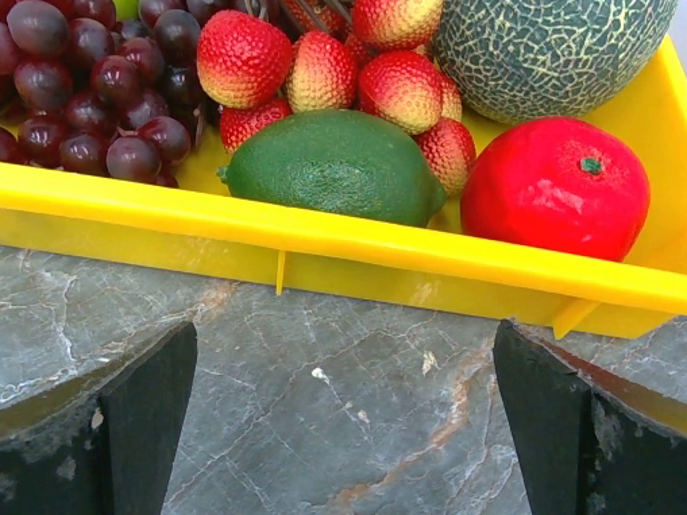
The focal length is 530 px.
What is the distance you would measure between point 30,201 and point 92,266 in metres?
0.060

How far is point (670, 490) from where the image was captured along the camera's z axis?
2.68 inches

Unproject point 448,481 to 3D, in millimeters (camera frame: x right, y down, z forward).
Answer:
(41, 87, 200)

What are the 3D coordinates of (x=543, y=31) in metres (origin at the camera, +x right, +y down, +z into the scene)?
(0.088, -0.100, 0.233)

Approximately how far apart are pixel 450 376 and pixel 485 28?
0.160m

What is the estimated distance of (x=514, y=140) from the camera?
0.217 metres

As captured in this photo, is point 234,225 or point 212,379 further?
point 212,379

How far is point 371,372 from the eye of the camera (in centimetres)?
22.1

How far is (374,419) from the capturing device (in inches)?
8.28

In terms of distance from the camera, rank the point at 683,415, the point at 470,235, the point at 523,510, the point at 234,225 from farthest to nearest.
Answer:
the point at 470,235 > the point at 523,510 > the point at 234,225 > the point at 683,415

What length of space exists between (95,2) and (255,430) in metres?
0.200

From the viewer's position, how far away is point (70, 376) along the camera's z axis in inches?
7.99

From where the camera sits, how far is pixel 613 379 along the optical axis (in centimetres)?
9.9

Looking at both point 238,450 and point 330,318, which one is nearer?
point 238,450

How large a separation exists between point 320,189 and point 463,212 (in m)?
0.072

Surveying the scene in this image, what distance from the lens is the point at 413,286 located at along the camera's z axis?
217 mm

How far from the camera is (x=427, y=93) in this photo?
0.733ft

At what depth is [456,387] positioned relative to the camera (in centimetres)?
22.3

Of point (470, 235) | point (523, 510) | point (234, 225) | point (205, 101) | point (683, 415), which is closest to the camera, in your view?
point (683, 415)

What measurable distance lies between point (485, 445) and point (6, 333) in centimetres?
19.7

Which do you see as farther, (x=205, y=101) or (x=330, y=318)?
(x=205, y=101)

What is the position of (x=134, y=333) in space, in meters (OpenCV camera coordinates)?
(-0.086, 0.031, 0.216)

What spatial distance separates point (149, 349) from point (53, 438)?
4.4cm
